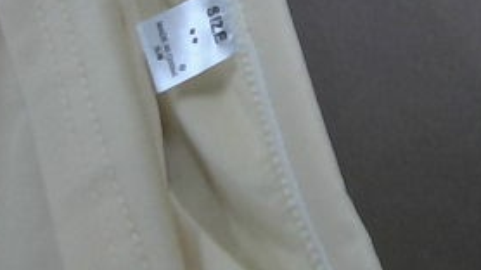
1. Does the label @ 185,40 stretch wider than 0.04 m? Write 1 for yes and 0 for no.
0
